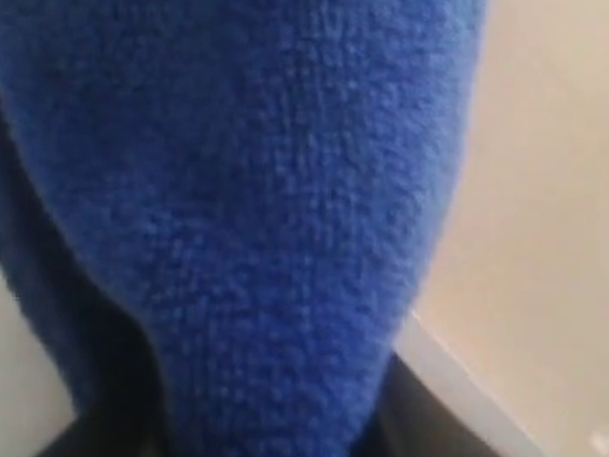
- Guess how far the blue cloth seen at [235, 170] is from the lens. In centimetres, please.
- 8.7 cm
- how far away is the blue cloth seen at [235, 170] from the spot at pixel [21, 33]
In centimetres, please.
- 2.6 cm
- The spot at pixel [307, 28] is how far from the camera? In centimetres, please.
- 8.5 cm
- Roughly how far is the spot at pixel [366, 136] from the spot at pixel [307, 28] in the actual scene? In centimetres, please.
- 1.3 cm
- Distance of the spot at pixel [366, 136] from the lens? In centimetres, please.
- 8.9 cm
